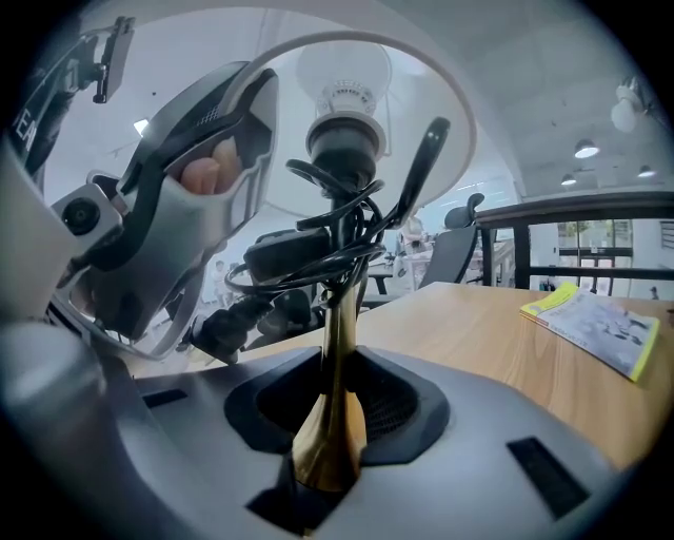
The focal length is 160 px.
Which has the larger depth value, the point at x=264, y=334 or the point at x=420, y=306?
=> point at x=264, y=334
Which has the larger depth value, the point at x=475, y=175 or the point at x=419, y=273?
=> point at x=475, y=175
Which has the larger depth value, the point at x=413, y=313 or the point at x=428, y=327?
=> point at x=413, y=313
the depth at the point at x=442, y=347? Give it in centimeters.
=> 22.1
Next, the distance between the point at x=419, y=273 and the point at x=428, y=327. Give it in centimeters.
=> 176.2
